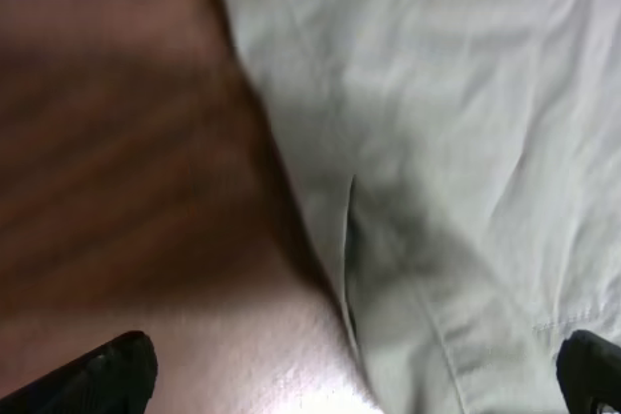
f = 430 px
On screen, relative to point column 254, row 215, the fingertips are lower.
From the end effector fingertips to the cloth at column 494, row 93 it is 0.144 metres.
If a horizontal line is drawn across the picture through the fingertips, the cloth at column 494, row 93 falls above it.
